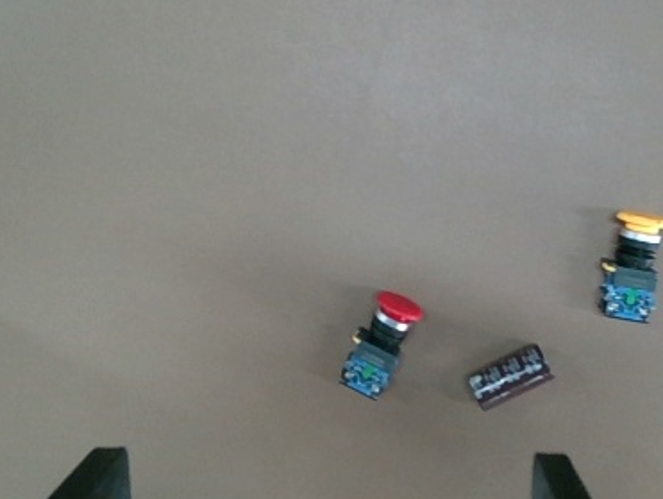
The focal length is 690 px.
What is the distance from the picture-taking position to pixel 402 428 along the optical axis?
22.44 inches

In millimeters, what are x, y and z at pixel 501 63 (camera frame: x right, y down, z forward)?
(131, -143, 520)

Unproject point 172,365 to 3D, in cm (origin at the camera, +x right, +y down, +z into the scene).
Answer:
(-13.2, 9.7, 59.3)

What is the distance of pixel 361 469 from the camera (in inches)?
22.84

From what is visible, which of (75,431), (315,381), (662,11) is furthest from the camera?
(75,431)

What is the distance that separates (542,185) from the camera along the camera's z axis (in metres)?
0.527

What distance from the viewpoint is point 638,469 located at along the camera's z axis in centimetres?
54.5

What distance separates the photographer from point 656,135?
0.509 metres

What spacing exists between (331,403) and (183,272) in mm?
162

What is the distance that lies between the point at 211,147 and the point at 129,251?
0.365 feet

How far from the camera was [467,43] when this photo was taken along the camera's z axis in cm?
52.2

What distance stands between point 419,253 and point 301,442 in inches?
7.36

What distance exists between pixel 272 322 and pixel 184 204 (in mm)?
120

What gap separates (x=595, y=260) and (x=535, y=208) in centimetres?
6.3

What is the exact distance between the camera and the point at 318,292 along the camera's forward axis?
56.6 cm

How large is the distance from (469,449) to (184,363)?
9.65 inches

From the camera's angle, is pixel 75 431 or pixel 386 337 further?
pixel 75 431

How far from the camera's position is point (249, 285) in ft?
1.882

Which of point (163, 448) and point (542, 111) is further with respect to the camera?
point (163, 448)

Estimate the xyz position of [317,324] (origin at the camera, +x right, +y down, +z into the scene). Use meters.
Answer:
(-0.011, 0.061, 0.569)

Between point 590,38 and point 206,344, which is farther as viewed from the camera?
point 206,344

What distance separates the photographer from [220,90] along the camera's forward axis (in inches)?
21.89

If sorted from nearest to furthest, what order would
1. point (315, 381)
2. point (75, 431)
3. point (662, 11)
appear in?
point (662, 11) → point (315, 381) → point (75, 431)
